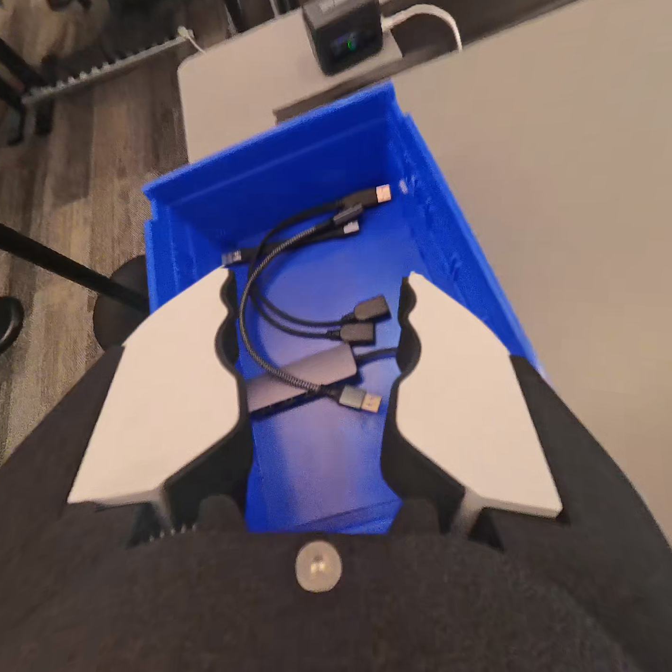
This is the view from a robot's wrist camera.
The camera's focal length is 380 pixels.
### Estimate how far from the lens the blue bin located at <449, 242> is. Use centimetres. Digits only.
25.5

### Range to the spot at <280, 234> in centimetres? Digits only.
37.1

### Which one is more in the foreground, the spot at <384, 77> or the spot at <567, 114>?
spot at <567, 114>

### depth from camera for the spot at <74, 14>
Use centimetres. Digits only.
194.7

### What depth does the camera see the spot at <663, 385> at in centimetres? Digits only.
27.5

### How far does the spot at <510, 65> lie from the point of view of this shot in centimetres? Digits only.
36.6

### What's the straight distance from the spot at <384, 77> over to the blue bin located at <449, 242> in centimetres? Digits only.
26.5

